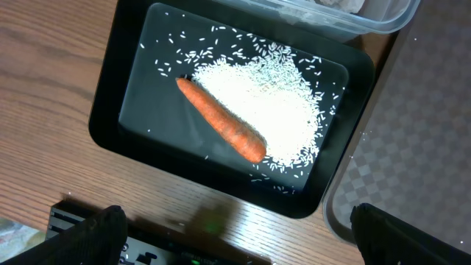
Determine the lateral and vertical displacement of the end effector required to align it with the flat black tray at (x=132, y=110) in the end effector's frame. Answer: 13.1 centimeters left, then 3.4 centimeters down.
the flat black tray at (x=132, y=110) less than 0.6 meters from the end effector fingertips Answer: Yes.
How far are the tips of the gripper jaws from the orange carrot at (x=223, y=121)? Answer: 18.3 centimeters.
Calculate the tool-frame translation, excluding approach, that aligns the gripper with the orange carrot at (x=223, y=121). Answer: 1.5 centimeters left, then 3.5 centimeters down.
